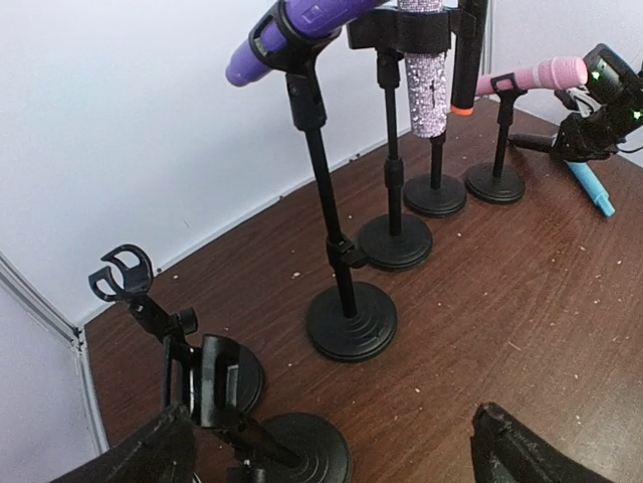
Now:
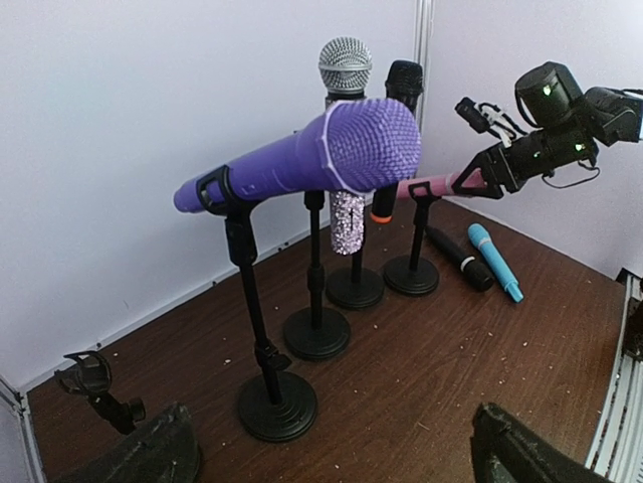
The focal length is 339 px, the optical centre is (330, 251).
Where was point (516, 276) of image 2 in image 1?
[606, 189]
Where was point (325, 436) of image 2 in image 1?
[404, 354]
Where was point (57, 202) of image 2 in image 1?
[105, 121]
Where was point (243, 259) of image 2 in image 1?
[310, 121]
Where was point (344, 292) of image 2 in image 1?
[423, 198]
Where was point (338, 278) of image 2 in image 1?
[416, 184]
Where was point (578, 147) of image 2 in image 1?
moved
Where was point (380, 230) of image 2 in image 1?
[457, 139]
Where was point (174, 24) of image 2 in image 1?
out of view
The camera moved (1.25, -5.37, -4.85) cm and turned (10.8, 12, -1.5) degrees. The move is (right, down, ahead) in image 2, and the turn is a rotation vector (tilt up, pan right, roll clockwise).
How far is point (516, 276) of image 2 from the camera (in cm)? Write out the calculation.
Match in image 1: (606, 189)
Lens distortion: too large to triangulate
Estimated depth ≈ 66.4 cm
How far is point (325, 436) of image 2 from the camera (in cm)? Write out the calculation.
Match in image 1: (404, 354)
Lens distortion: too large to triangulate
Estimated depth ≈ 40.5 cm
